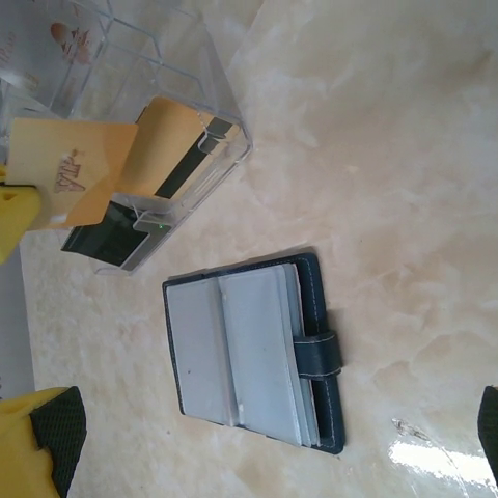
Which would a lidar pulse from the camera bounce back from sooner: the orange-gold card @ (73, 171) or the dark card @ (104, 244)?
The orange-gold card.
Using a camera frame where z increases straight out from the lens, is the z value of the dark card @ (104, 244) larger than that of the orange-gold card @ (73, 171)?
Yes.
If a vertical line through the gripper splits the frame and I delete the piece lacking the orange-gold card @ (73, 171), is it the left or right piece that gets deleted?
Right.
